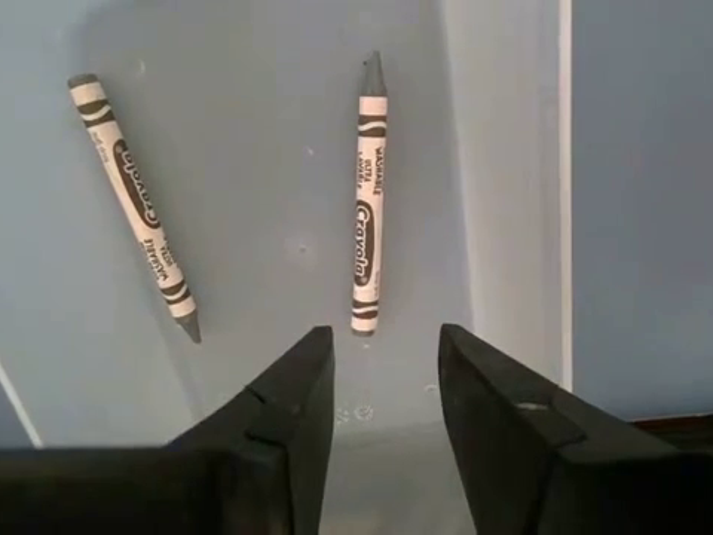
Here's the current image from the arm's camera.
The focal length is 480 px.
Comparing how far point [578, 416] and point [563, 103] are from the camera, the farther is point [563, 103].
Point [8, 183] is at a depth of 0.156m.
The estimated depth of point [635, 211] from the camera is 0.166m.
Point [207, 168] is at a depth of 0.155m.
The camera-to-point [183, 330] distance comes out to 0.177m.
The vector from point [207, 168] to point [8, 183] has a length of 0.067m.
